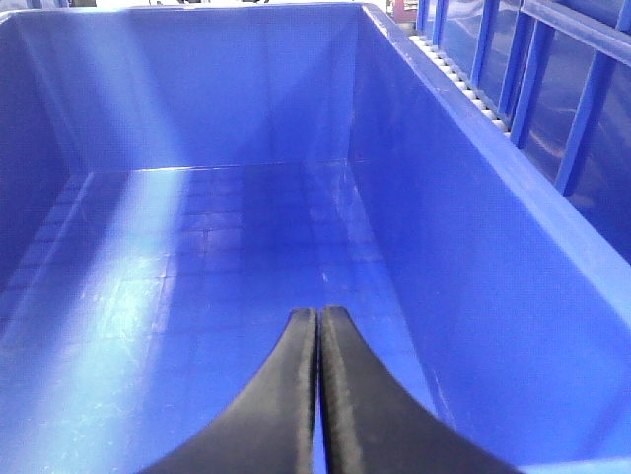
The surface at (179, 397) and the surface at (472, 392) sit about 0.18 meters from each other.
From the viewpoint of this photo, the surface at (211, 228) is 0.46 meters away.
The distance between the lens and the surface at (281, 312) is 0.37 meters.
The surface at (211, 228) and the surface at (360, 241) sit about 0.14 meters from each other.
